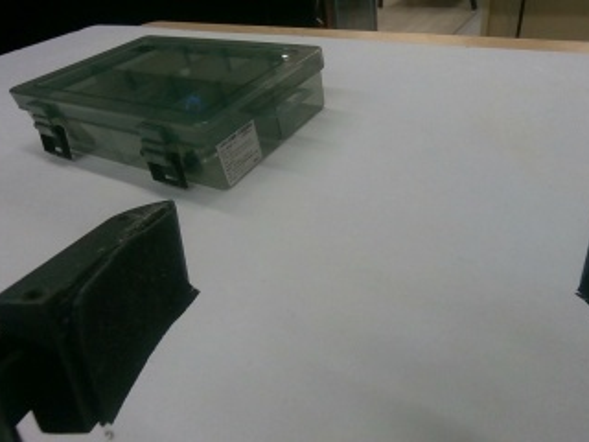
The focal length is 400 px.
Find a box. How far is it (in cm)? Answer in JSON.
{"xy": [181, 105], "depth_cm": 25.5}
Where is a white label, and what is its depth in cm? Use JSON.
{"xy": [240, 151], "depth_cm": 25.2}
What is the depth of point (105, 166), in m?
0.290
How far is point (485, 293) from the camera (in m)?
0.172
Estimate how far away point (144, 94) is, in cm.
28.4
